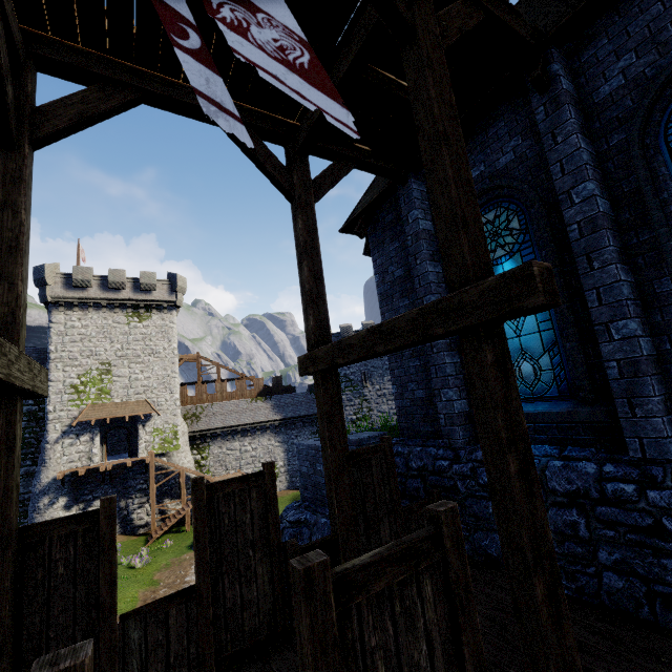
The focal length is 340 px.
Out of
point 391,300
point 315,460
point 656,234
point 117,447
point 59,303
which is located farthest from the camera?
point 117,447

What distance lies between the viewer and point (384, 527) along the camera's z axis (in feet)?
17.9

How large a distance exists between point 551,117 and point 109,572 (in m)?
8.15

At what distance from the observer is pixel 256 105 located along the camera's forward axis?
5688 mm

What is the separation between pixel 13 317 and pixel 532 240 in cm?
720

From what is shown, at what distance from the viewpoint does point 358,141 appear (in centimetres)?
678

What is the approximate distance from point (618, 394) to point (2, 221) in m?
7.56

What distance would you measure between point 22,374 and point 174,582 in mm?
22708

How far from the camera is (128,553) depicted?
24.4 meters

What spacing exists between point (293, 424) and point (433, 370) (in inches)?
1278

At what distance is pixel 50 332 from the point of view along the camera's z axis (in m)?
28.4

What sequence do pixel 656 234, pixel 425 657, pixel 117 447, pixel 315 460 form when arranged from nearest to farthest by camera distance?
pixel 425 657 < pixel 656 234 < pixel 315 460 < pixel 117 447

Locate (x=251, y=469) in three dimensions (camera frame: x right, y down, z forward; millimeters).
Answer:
(-8852, 14020, 35188)

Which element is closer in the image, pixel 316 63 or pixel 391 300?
pixel 316 63

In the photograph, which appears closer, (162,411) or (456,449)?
(456,449)

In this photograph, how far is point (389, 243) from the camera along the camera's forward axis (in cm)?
869

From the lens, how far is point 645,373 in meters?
4.09

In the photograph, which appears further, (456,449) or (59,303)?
(59,303)

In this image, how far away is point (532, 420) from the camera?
216 inches

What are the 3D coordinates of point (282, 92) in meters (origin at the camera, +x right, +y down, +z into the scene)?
(-0.87, -4.00, 5.52)

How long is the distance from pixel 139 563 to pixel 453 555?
2703 centimetres

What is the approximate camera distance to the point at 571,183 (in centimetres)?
473

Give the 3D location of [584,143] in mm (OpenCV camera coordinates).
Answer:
(3482, -2701, 4711)
